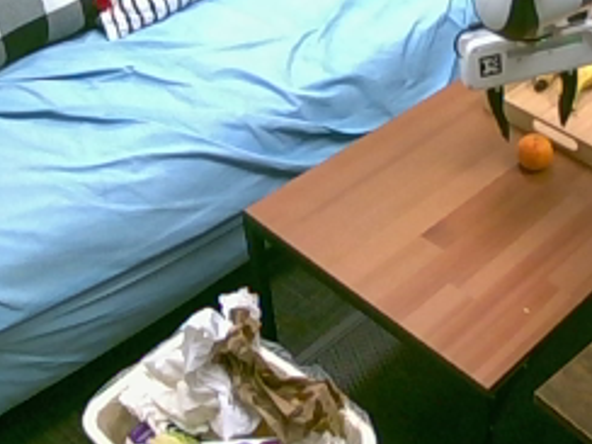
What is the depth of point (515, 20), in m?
1.12
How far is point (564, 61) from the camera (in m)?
1.34
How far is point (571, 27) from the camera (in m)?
1.30
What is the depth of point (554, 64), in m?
1.34
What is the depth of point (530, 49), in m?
1.32
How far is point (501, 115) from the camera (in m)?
1.36
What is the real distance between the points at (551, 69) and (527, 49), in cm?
4.9
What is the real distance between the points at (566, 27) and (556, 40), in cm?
2.7
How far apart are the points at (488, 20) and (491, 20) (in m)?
0.004
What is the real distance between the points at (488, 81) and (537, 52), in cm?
7.8
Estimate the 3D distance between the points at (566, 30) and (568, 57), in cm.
4.9
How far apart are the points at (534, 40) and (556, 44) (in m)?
0.04
